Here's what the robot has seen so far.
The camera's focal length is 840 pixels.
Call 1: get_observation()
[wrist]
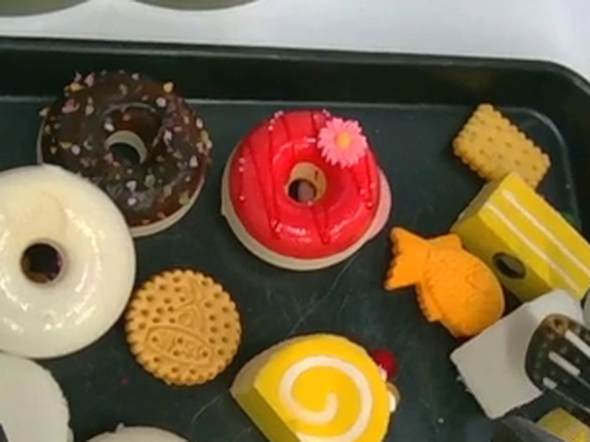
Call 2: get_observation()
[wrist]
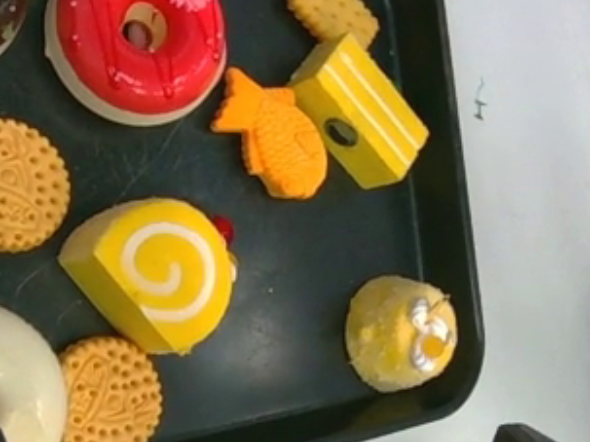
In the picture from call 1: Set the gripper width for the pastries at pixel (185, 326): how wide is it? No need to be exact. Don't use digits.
Five centimetres

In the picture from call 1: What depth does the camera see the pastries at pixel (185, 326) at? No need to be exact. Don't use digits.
Thirty-five centimetres

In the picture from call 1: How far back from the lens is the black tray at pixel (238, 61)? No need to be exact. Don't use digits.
Thirty-six centimetres

